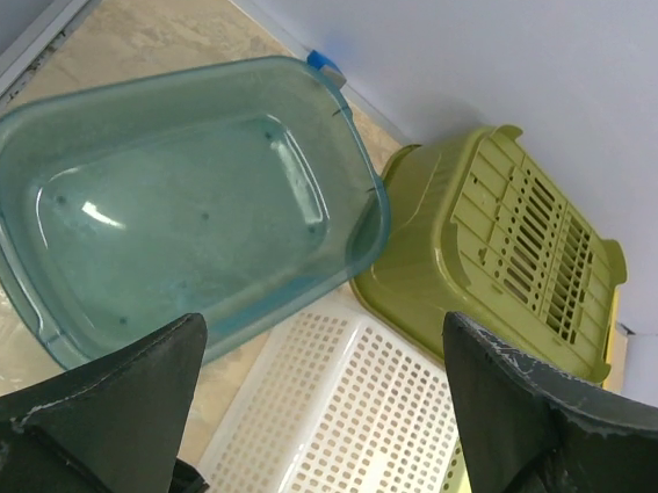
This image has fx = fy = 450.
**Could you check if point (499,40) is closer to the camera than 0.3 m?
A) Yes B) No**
B

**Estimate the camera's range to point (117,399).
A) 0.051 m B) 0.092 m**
B

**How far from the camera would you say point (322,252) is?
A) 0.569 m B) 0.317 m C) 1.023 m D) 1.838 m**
A

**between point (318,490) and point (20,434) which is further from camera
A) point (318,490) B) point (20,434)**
A

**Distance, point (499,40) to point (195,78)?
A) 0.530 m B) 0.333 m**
B

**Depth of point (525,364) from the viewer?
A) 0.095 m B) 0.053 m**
A

